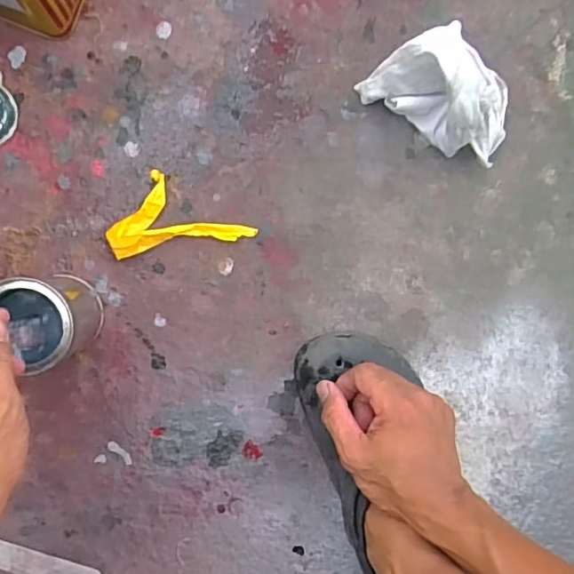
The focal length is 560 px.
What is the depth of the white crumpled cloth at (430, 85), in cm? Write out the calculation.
Edges: (399, 47), (490, 168)
Actual size ≈ 13.9 cm
Apparent size = √((490 - 399)² + (168 - 47)²) = 151 px
Depth = focal length · actual size / apparent size = 560 · 13.9 / 151 = 51.5 cm
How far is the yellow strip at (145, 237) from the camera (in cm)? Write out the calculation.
Edges: (111, 252), (257, 228)
Actual size ≈ 13.8 cm
Apparent size = √((257 - 111)² + (252 - 228)²) = 148 px
Depth = focal length · actual size / apparent size = 560 · 13.8 / 148 = 52.2 cm
